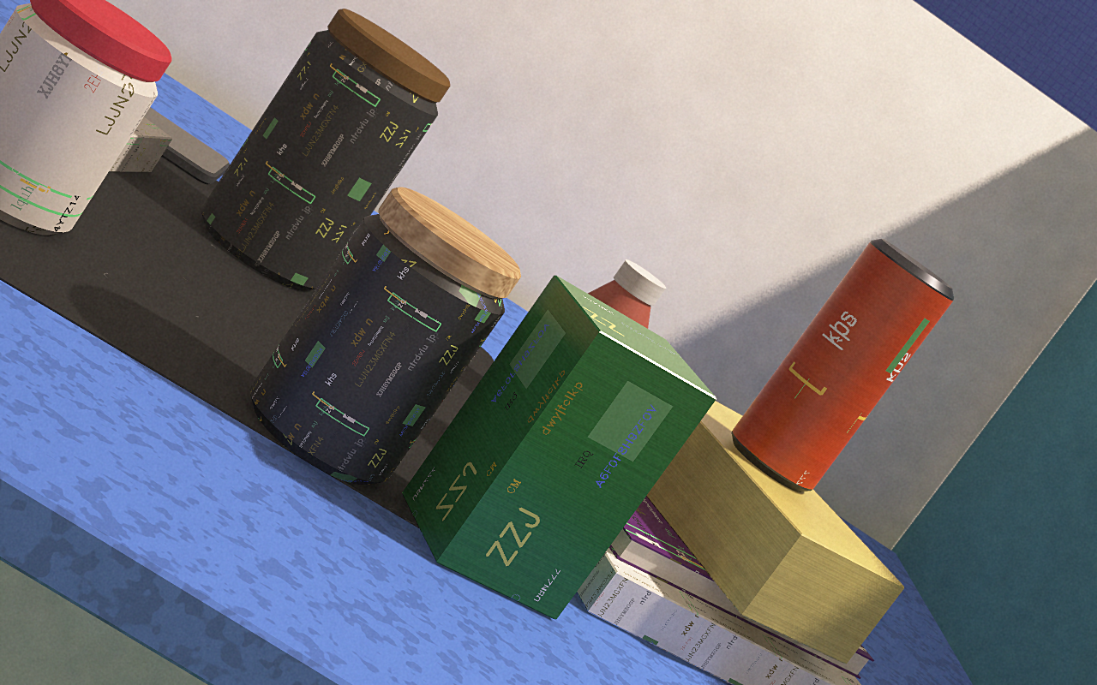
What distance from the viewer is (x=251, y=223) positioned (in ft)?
3.802

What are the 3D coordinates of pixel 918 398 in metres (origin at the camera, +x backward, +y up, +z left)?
(-1.634, -0.045, -0.298)

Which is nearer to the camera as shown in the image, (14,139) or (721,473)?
(14,139)

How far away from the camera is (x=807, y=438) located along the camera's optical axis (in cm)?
105.7

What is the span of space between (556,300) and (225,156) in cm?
52.4

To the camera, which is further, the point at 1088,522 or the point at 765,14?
the point at 765,14

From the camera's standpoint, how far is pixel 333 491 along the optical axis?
0.917 metres

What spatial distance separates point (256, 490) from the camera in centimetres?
85.7

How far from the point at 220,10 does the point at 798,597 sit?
75.1 centimetres

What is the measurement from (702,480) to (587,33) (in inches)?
22.87

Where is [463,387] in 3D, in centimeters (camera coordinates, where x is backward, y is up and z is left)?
(-122.9, -2.7, 5.2)

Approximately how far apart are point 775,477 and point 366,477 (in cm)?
24.2

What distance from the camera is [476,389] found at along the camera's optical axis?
0.957 m

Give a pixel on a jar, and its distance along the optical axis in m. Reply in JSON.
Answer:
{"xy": [324, 151], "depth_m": 1.148}

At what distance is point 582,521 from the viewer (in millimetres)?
927

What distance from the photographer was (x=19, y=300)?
88.2 cm

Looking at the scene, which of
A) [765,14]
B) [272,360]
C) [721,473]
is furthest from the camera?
[765,14]

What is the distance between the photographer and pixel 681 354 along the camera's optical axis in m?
1.617
